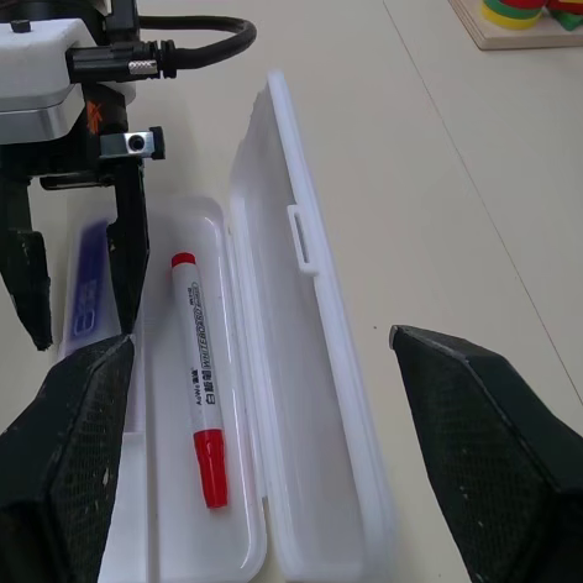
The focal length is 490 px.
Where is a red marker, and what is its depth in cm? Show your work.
Location: (204, 395)
Edges: (184, 252), (218, 506)
Size in the image = sqrt((218 - 184)^2 + (506 - 252)^2) = 256 px
Real size ≈ 12.8 cm
Distance = focal length * real size / size in the image = 490 * 12.8 / 256 = 24.5 cm
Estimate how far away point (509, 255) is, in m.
0.300
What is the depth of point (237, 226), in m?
0.281
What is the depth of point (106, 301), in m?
0.249
